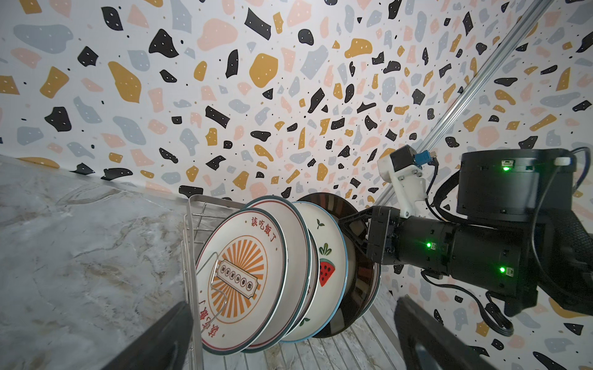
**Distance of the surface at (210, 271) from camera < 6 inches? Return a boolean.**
false

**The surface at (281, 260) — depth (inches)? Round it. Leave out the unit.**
10

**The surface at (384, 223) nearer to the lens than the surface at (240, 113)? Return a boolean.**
true

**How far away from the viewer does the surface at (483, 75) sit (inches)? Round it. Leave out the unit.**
26

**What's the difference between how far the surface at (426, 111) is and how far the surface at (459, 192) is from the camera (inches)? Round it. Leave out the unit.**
19

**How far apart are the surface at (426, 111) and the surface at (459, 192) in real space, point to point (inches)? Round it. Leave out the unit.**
24

